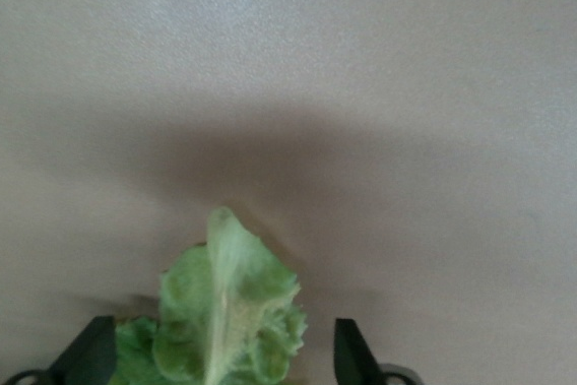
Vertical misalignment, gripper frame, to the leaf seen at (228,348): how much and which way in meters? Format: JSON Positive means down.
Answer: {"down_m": 0.001}
